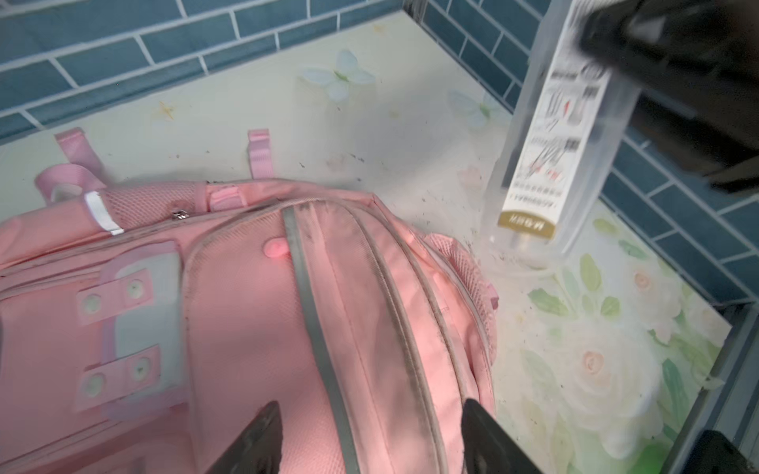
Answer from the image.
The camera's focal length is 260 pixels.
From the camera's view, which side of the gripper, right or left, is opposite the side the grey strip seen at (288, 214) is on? Right
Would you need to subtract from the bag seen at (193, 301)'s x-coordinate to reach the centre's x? No
